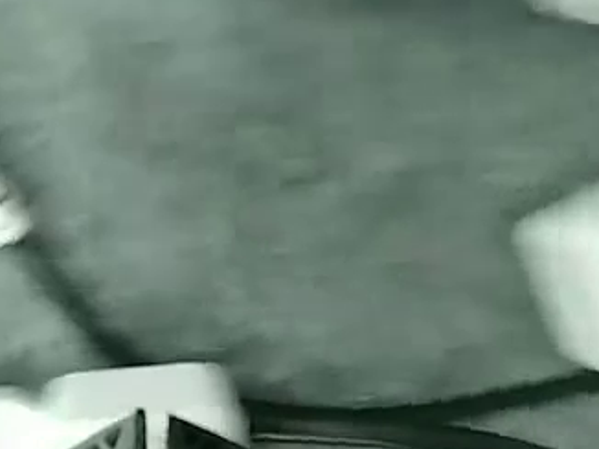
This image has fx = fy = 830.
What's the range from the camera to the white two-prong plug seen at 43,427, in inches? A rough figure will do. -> The depth is 5in.
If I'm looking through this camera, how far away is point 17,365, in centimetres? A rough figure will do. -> That's 14cm.
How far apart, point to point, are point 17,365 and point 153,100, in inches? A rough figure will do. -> About 2in.
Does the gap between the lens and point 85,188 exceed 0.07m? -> Yes
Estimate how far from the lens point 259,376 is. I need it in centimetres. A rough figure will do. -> Somewhere near 15cm.
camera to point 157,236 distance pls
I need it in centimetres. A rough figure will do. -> Estimated at 14cm.
